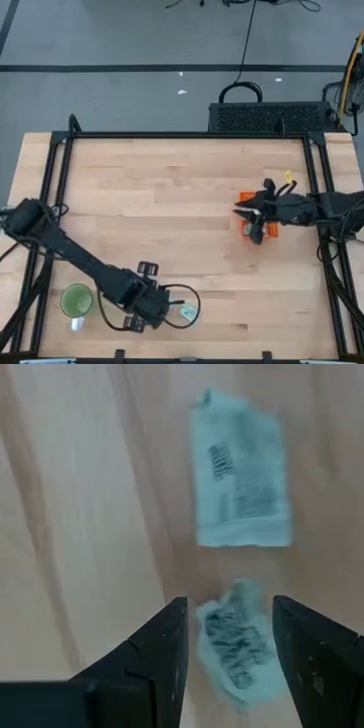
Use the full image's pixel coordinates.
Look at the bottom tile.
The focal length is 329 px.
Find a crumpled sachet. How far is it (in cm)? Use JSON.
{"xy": [238, 652], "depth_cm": 12.5}
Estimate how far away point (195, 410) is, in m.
0.120
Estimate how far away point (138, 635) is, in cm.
7.7
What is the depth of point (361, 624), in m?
0.125
